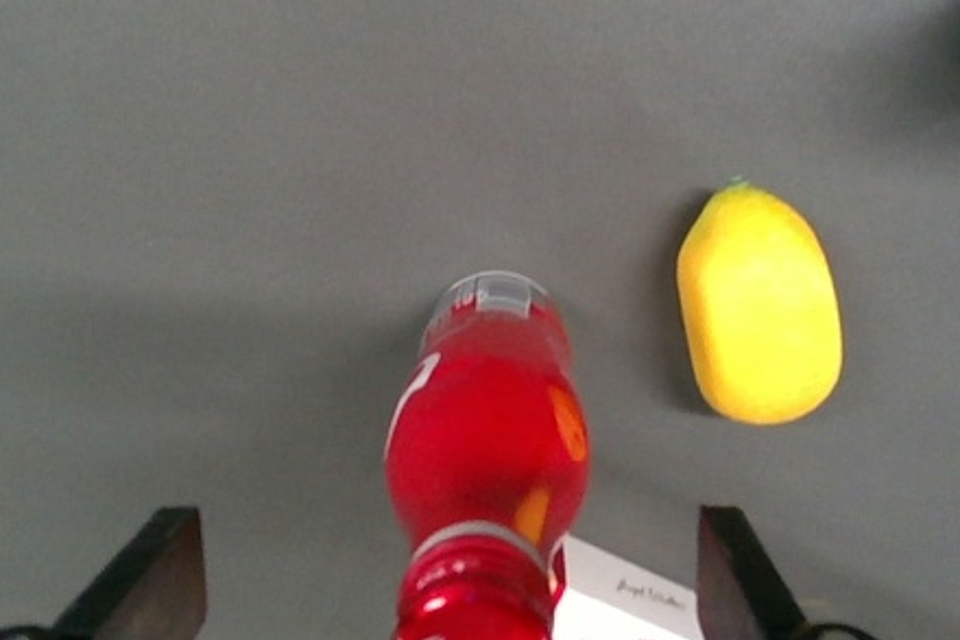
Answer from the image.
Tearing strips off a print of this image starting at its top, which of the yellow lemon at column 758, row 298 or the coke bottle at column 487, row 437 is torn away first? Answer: the yellow lemon
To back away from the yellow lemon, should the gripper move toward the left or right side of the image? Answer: left
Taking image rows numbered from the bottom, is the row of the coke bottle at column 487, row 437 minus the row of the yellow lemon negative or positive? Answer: negative
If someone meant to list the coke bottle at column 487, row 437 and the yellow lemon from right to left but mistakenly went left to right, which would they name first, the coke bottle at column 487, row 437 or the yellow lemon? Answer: the coke bottle
